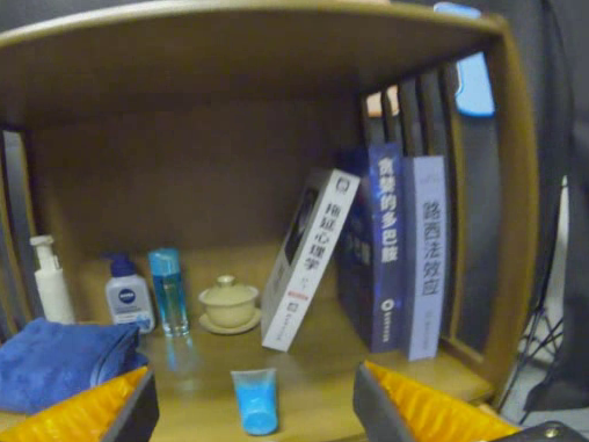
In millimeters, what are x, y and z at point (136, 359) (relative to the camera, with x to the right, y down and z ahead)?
(-177, 181, 380)

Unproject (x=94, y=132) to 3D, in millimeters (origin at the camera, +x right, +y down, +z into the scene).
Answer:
(-300, -156, 506)

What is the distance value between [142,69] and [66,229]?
341 mm

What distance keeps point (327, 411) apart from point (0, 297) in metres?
0.40

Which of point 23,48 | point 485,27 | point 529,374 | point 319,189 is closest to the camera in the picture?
point 23,48

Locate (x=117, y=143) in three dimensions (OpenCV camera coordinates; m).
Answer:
(-0.263, -0.136, 0.517)

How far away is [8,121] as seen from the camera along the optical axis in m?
0.38

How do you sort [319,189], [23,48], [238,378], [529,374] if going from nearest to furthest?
[23,48] → [238,378] → [319,189] → [529,374]

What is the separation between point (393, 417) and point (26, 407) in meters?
0.34

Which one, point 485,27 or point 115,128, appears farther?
point 115,128

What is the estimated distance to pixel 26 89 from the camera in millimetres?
282

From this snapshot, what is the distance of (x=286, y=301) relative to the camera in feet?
1.41

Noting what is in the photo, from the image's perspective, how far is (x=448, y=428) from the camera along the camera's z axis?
88 millimetres

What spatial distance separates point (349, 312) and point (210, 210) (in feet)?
0.88

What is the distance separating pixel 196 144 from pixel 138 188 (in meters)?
0.12

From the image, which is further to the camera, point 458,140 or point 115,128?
point 115,128

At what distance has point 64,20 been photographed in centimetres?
18.4

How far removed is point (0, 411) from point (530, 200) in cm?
55.5

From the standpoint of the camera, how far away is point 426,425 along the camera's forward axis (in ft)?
0.30

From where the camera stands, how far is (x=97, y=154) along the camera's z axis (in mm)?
511

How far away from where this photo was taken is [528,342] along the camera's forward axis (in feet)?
3.50

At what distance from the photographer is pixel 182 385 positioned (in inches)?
14.35

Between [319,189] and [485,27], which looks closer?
[485,27]
